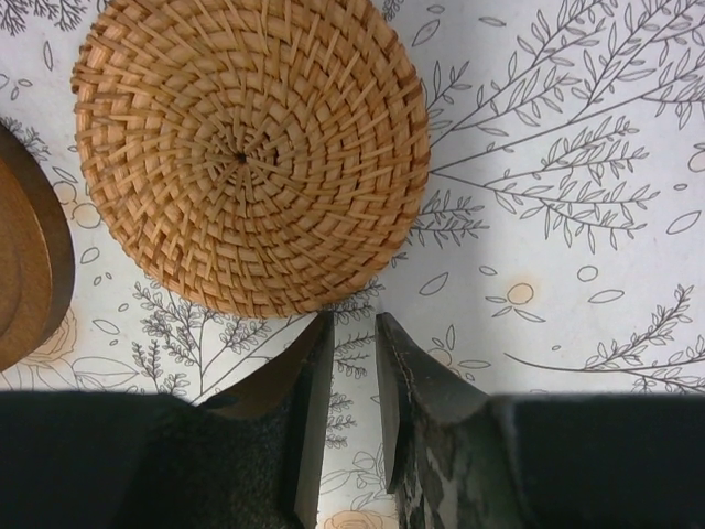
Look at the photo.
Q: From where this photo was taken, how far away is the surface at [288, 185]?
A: 131 mm
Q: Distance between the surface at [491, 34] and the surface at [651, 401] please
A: 115 mm
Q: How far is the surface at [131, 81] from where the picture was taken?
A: 123 mm
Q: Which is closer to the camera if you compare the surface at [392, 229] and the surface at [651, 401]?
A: the surface at [651, 401]
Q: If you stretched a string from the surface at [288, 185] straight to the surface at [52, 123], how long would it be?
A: 76 mm
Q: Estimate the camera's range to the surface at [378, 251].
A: 138 mm
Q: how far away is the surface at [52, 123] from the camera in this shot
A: 133 mm
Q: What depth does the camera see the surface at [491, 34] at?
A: 118 mm
